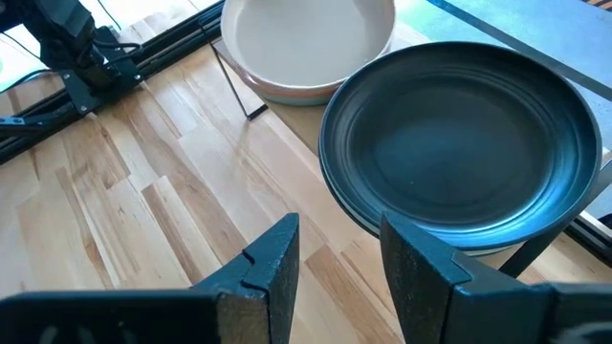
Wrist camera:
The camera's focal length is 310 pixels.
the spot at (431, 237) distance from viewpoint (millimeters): 85
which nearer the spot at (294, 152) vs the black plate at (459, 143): black plate at (459, 143)
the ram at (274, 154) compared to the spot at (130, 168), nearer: ram not visible
